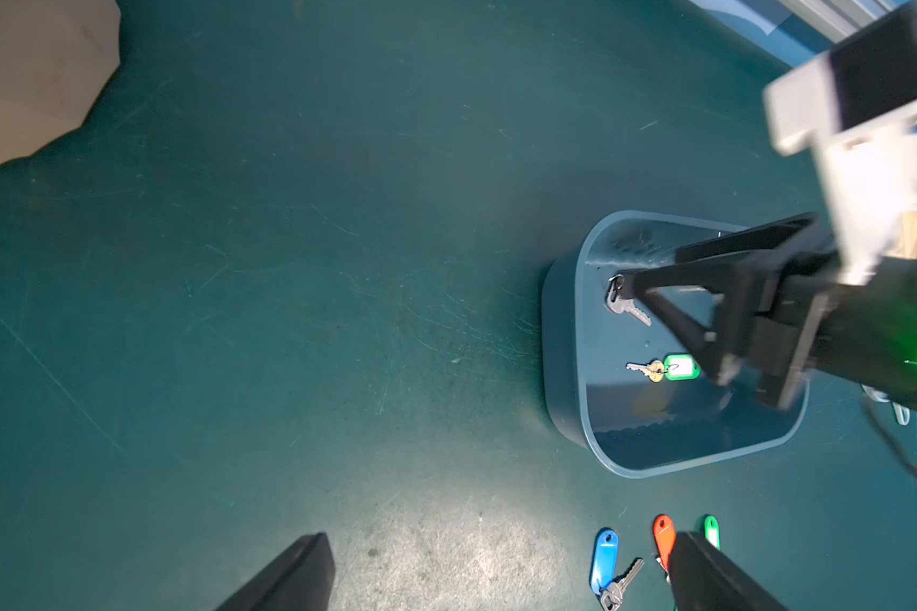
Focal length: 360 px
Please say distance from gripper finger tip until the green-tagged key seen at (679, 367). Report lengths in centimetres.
The separation between the fingertips and the green-tagged key seen at (679, 367) measures 28.7 centimeters.
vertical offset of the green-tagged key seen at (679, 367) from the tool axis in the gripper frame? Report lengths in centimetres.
The up/down move of the end effector in its own frame that lines it up with the green-tagged key seen at (679, 367) is 9.3 centimeters down.
